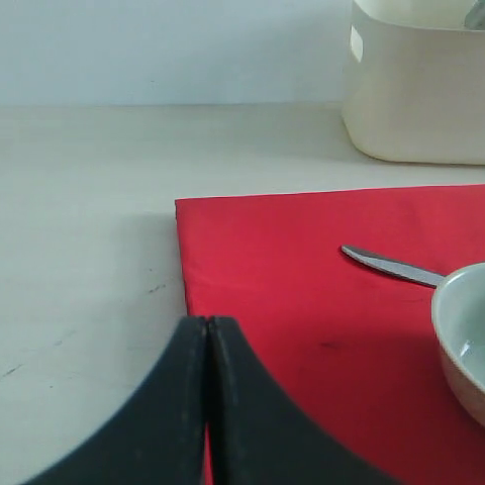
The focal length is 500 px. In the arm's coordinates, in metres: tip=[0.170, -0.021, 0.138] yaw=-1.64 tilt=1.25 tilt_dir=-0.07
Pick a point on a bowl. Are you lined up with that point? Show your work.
Bowl: pixel (482, 302)
Where the gripper would land, going straight down: below the picture
Error right in the picture ~ 0.166 m
Error up in the picture ~ 0.132 m
Picture right, in the arm's axes = (cos(yaw), sin(yaw)) = (cos(-1.64), sin(-1.64)) = (-0.069, -0.998)
Picture up, in the arm's axes = (-sin(yaw), cos(yaw)) = (0.998, -0.069)
Move = error right * picture right + error up * picture up = 0.166 * (-0.069, -0.998) + 0.132 * (0.998, -0.069) = (0.120, -0.175) m
New position = tip + move = (0.170, -0.021) + (0.120, -0.175) = (0.290, -0.196) m
Distance to move = sqrt(0.120**2 + (-0.175)**2) = 0.212 m
Lined up (within 0.02 m)? 0.212 >= 0.02, so no
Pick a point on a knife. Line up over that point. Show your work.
Knife: pixel (401, 270)
Where the gripper would land, going straight down: below the picture
Error right in the picture ~ 0.141 m
Error up in the picture ~ 0.186 m
Picture right, in the arm's axes = (cos(yaw), sin(yaw)) = (cos(-1.64), sin(-1.64)) = (-0.069, -0.998)
Picture up, in the arm's axes = (-sin(yaw), cos(yaw)) = (0.998, -0.069)
Move = error right * picture right + error up * picture up = 0.141 * (-0.069, -0.998) + 0.186 * (0.998, -0.069) = (0.176, -0.154) m
New position = tip + move = (0.170, -0.021) + (0.176, -0.154) = (0.346, -0.175) m
Distance to move = sqrt(0.176**2 + (-0.154)**2) = 0.234 m
Lined up before the move (within 0.02 m)? 0.234 >= 0.02, so no
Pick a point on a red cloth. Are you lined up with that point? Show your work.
Red cloth: pixel (341, 332)
Where the gripper would land, going straight down: below the picture
Error right in the picture ~ 0.087 m
Error up in the picture ~ 0.132 m
Picture right, in the arm's axes = (cos(yaw), sin(yaw)) = (cos(-1.64), sin(-1.64)) = (-0.069, -0.998)
Picture up, in the arm's axes = (-sin(yaw), cos(yaw)) = (0.998, -0.069)
Move = error right * picture right + error up * picture up = 0.087 * (-0.069, -0.998) + 0.132 * (0.998, -0.069) = (0.126, -0.096) m
New position = tip + move = (0.170, -0.021) + (0.126, -0.096) = (0.296, -0.117) m
Distance to move = sqrt(0.126**2 + (-0.096)**2) = 0.158 m
Lined up (within 0.02 m)? 0.158 >= 0.02, so no
